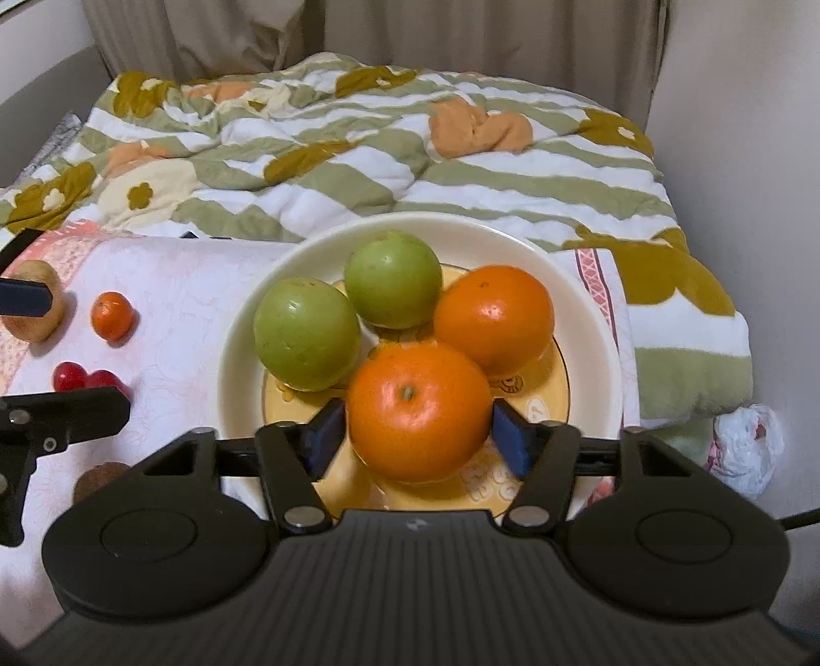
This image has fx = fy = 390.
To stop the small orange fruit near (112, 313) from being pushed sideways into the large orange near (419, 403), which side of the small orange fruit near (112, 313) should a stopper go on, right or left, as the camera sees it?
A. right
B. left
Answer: A
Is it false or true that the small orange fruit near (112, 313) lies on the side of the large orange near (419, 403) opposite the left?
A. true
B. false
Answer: B
